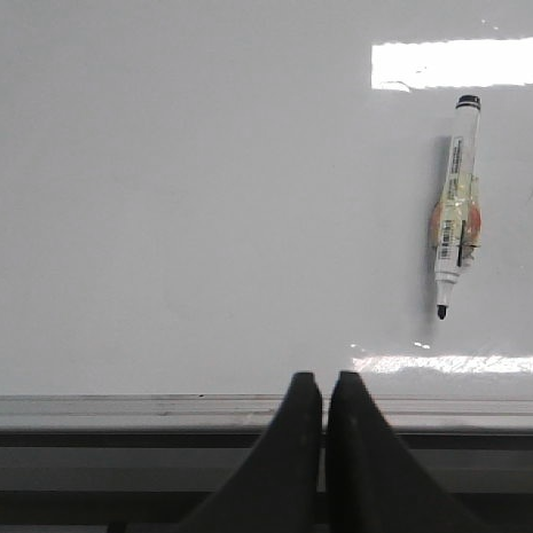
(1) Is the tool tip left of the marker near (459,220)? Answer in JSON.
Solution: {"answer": true}
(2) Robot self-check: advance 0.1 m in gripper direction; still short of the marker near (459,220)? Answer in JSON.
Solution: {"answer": true}
